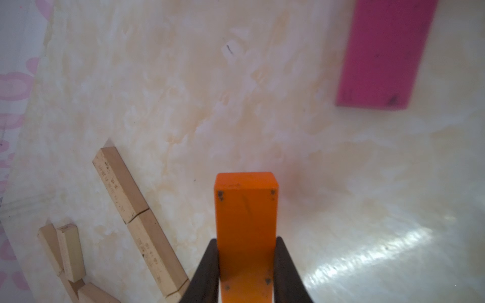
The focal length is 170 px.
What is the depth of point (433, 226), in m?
0.089
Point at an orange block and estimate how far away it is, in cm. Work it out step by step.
Location: (245, 192)
Edge pixels: (217, 237), (275, 237)
Apparent span = 275 - 217 = 58 px
Real span ~ 2.6 cm
Depth = focal length * real span / apparent span = 170 * 2.6 / 58 = 7.6 cm
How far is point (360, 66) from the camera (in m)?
0.081
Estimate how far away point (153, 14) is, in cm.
14.3
